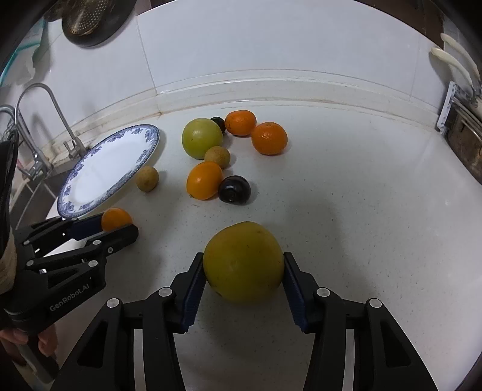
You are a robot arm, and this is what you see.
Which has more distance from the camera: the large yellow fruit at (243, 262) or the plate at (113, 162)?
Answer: the plate
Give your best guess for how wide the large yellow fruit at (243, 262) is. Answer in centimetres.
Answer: about 4.4 centimetres
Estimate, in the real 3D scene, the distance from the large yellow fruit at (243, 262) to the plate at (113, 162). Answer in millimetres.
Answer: about 282 millimetres
